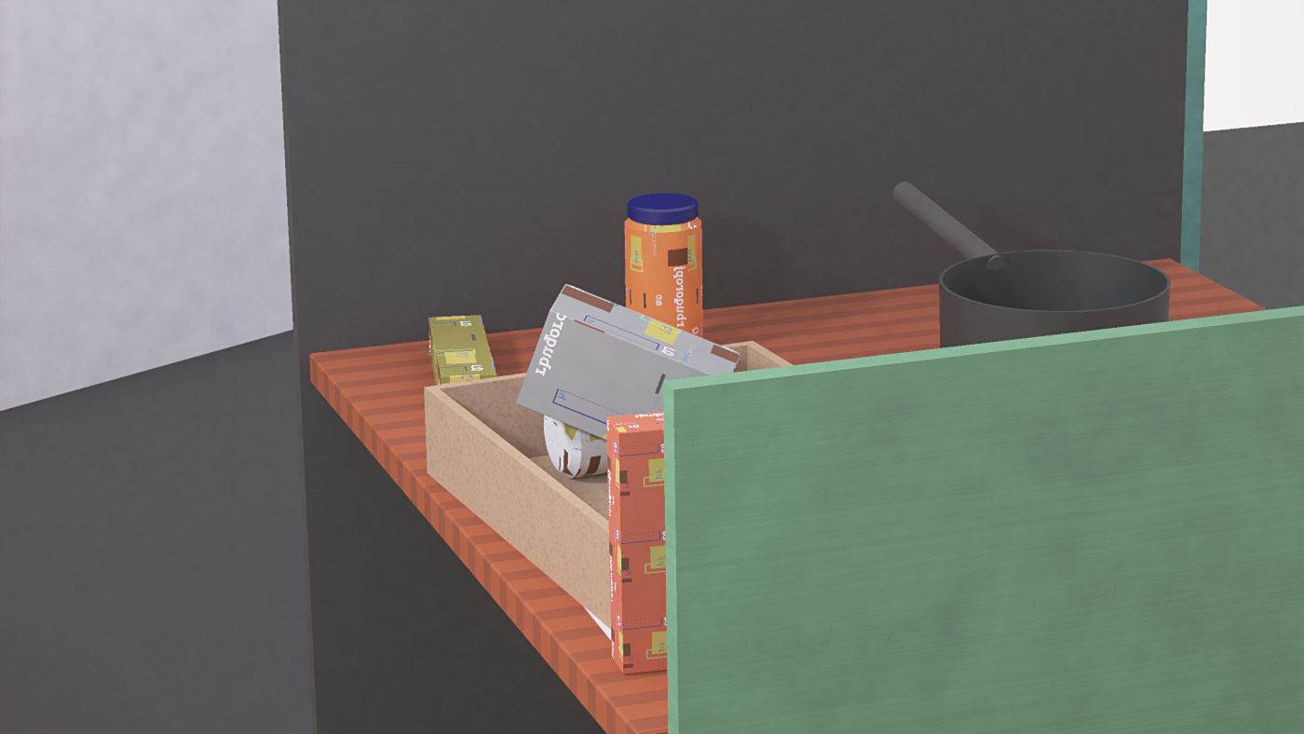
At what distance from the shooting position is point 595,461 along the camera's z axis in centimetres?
276.8

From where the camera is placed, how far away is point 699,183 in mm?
3240

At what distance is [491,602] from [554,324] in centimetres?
65.9

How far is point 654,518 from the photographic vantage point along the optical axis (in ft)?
7.752

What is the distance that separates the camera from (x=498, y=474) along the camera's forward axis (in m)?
2.657

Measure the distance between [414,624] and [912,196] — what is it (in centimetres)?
63.7

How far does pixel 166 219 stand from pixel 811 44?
314.9 cm

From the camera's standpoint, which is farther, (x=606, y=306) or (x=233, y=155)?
(x=233, y=155)

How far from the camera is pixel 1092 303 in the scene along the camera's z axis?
9.942ft

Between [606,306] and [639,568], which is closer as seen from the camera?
[639,568]

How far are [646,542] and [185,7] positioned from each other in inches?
155.50

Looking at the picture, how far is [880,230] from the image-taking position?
3317 millimetres

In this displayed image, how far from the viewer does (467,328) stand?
310.3 cm

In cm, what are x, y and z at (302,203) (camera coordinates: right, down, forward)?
(-32.2, -15.0, 311.7)

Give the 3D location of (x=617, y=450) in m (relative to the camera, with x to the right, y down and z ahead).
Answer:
(-0.024, 0.058, 2.348)

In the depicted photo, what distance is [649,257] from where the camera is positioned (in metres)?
3.069

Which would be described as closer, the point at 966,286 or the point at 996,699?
the point at 996,699

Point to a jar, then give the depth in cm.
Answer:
[665,260], 306.8 cm
